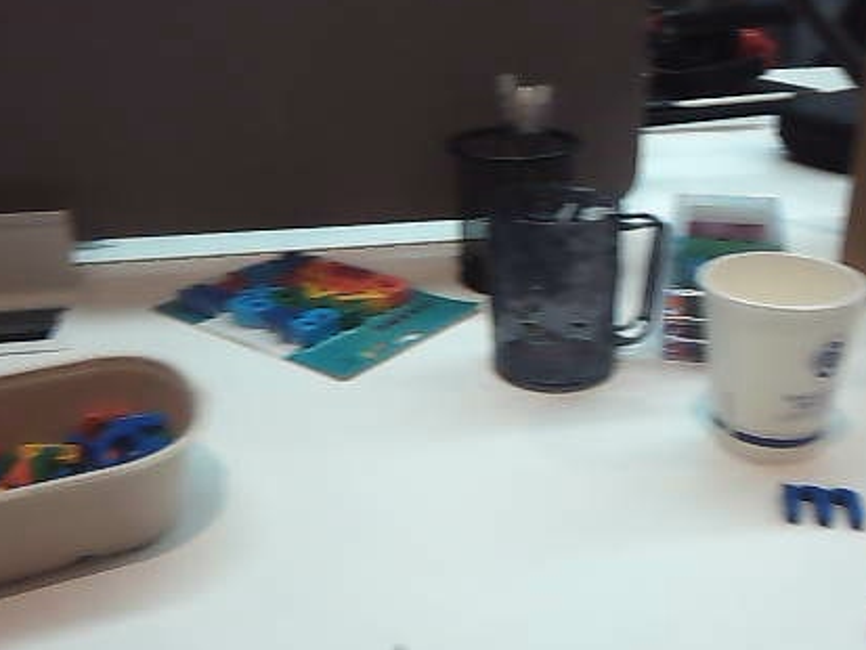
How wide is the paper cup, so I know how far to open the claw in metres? 0.062
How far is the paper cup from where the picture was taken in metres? 0.413
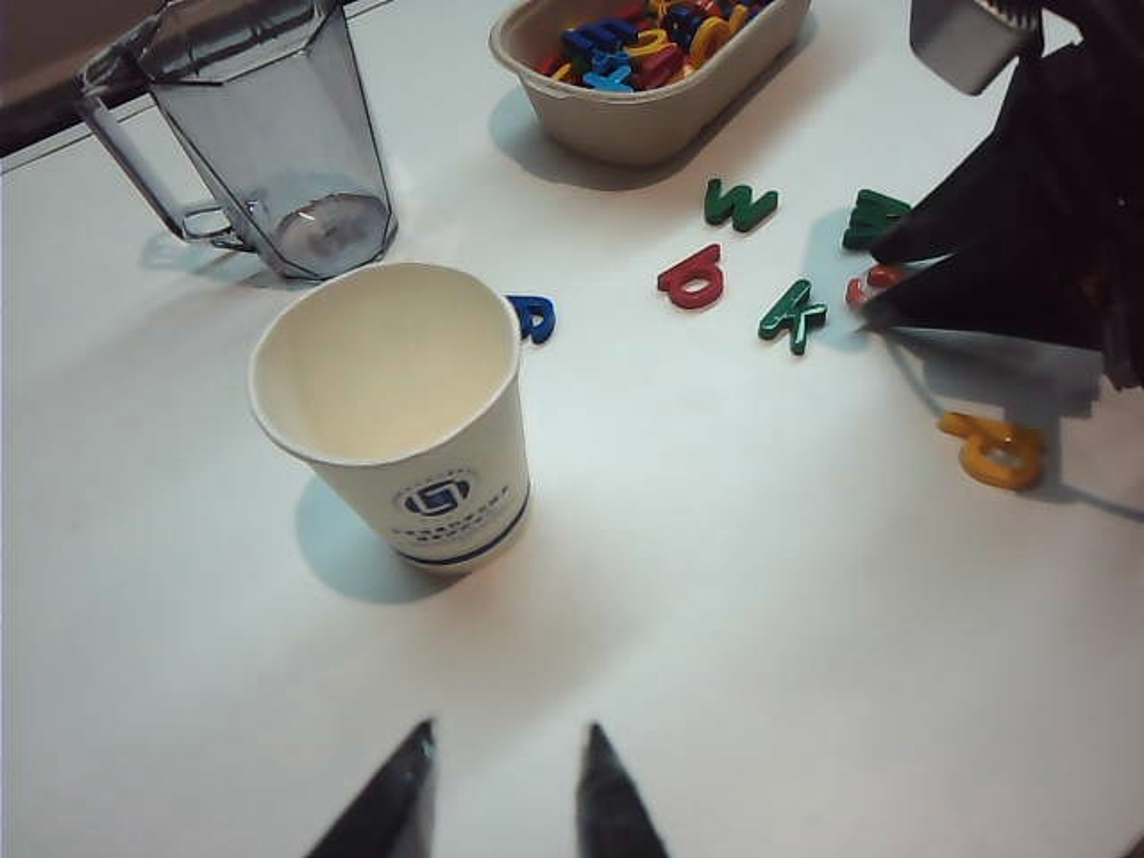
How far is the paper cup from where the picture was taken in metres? 0.262
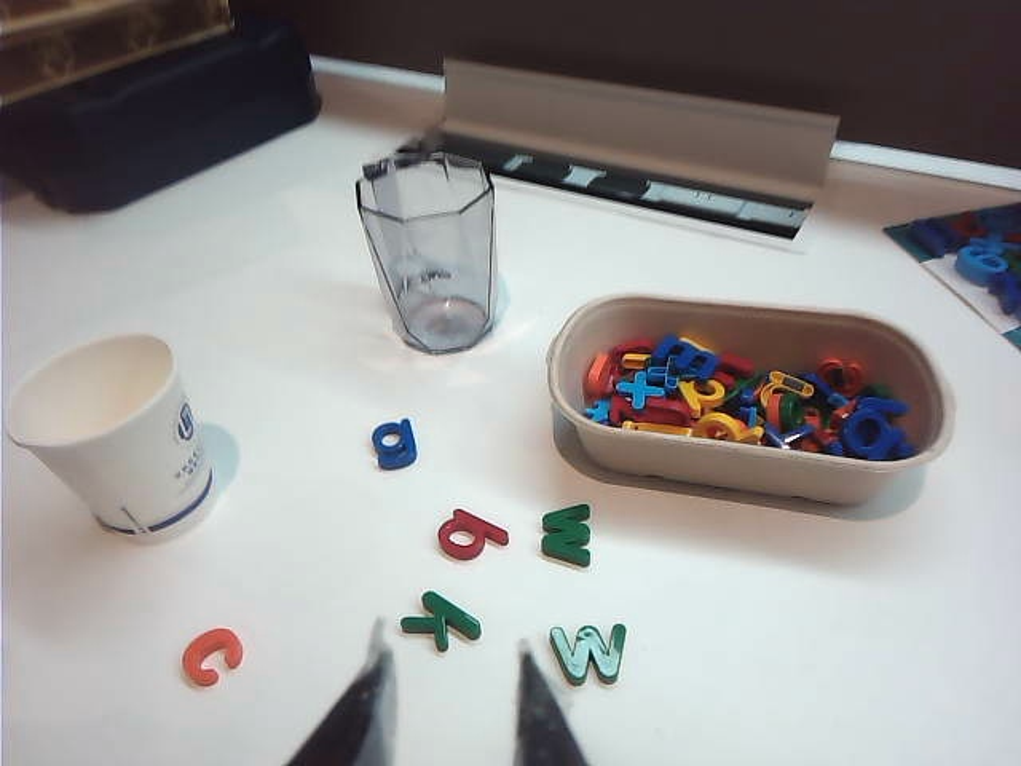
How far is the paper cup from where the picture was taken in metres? 0.329
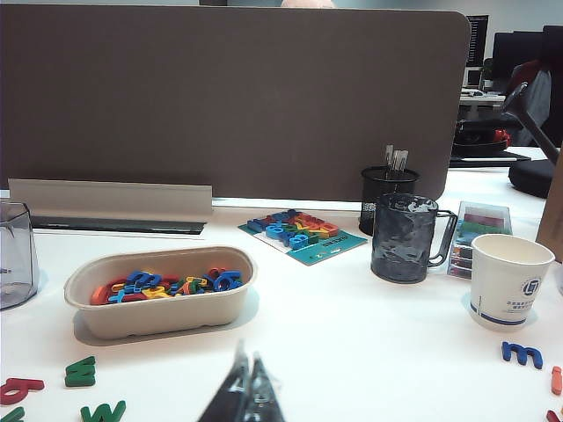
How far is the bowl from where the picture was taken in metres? 0.399
